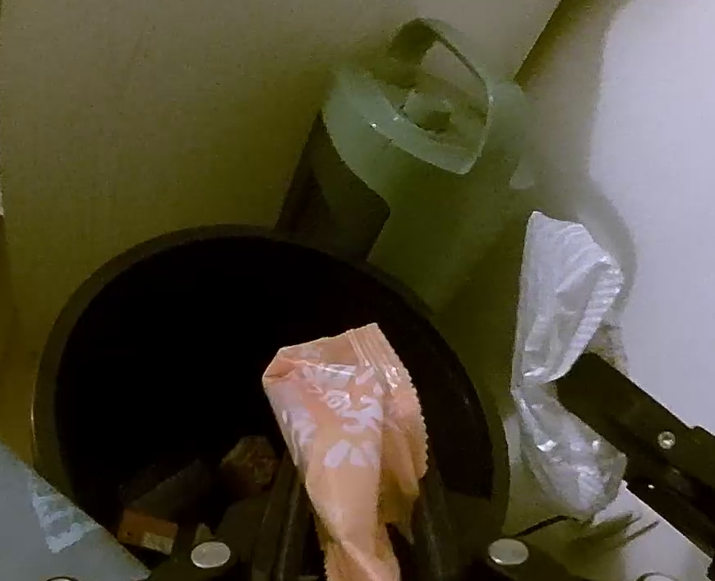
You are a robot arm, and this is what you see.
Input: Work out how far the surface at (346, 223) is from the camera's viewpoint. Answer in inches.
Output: The depth is 16.2 inches.
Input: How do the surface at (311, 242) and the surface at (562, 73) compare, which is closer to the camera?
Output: The surface at (311, 242), I think.
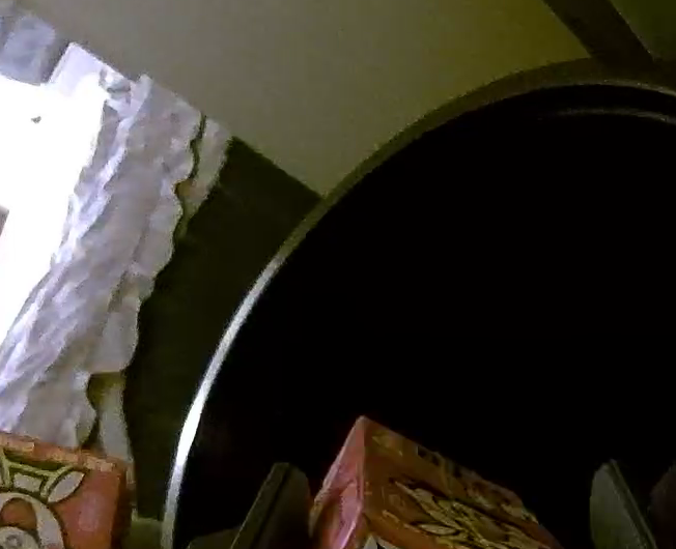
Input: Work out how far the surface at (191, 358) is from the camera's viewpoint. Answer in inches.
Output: The depth is 30.0 inches.
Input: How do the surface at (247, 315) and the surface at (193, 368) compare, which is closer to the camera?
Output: The surface at (247, 315), I think.
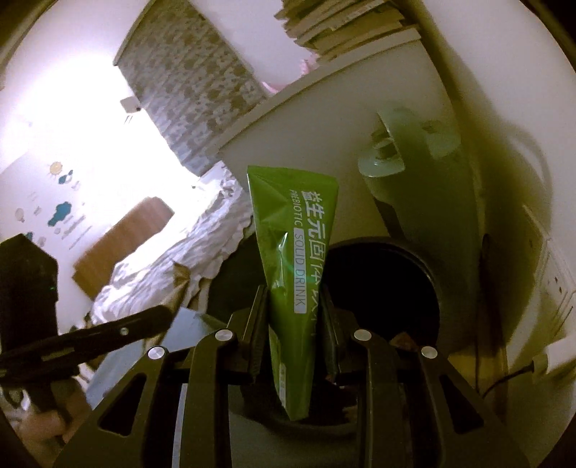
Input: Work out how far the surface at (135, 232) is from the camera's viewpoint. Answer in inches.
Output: The depth is 88.0 inches.
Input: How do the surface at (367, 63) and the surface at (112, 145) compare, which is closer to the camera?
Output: The surface at (367, 63), I think.
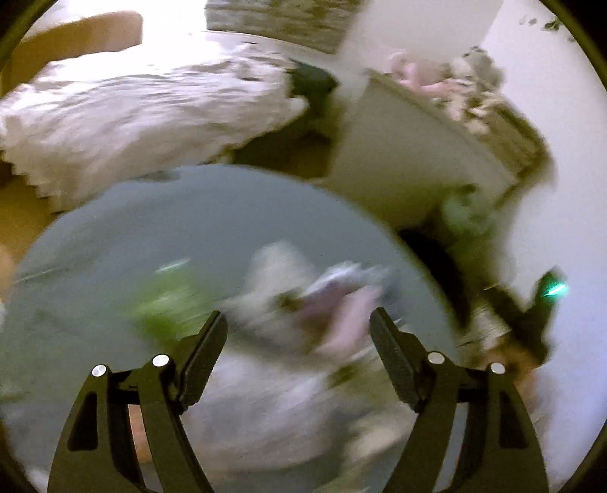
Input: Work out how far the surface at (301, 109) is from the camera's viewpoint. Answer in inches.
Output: The depth is 40.3 inches.
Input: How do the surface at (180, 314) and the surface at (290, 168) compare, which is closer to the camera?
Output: The surface at (180, 314), I think.
